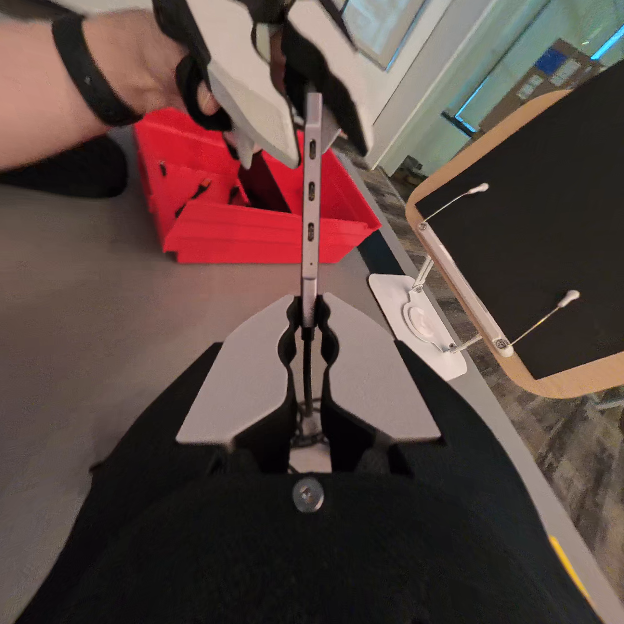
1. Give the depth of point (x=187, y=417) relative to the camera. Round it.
~7 centimeters
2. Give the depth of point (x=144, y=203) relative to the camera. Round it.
~33 centimeters
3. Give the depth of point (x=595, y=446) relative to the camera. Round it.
~225 centimeters
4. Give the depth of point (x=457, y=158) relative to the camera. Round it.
~39 centimeters
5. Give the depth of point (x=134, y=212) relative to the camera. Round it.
~32 centimeters
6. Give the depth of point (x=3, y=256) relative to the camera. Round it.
~23 centimeters
